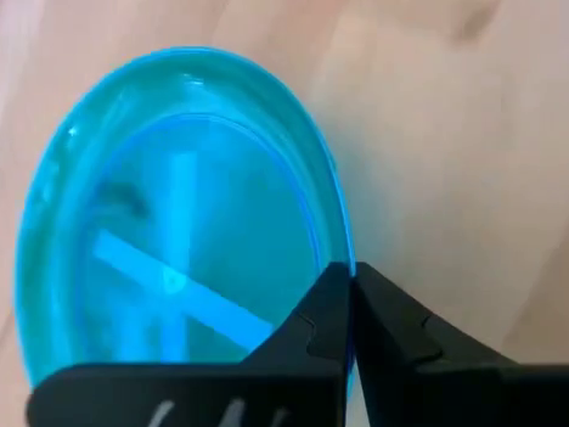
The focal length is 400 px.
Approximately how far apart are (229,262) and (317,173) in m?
0.05

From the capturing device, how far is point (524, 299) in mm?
112

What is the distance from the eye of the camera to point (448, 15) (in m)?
0.12

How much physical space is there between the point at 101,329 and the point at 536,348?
0.15 m

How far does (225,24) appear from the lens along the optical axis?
156 mm

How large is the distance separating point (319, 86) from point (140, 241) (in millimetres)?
89

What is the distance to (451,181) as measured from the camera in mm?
121

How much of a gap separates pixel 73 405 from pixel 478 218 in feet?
0.38

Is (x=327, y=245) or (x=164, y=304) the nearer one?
(x=327, y=245)

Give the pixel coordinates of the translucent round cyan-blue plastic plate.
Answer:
(179,226)

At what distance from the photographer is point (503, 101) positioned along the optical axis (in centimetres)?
11.6

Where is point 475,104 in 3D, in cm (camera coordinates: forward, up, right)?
(11.9, 3.4, 6.0)

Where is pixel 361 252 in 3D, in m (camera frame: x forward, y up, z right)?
(0.131, -0.013, 0.026)

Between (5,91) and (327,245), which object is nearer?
(327,245)

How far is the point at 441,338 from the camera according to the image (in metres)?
0.06

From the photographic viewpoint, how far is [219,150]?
14.2cm

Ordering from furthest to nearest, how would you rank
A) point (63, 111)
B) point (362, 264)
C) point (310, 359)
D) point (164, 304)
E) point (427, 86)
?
point (63, 111), point (164, 304), point (427, 86), point (362, 264), point (310, 359)

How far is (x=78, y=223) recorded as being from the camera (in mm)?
162
